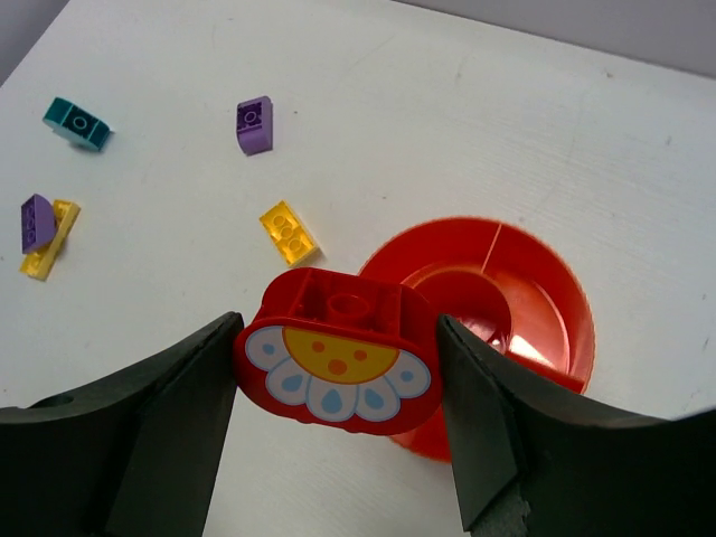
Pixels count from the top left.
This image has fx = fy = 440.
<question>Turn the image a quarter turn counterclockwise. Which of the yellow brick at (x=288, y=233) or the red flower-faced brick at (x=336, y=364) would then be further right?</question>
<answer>the red flower-faced brick</answer>
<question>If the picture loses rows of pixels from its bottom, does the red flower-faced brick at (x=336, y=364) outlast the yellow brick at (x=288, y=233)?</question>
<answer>no</answer>
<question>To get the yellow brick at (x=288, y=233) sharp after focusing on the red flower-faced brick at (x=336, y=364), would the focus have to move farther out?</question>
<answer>yes</answer>
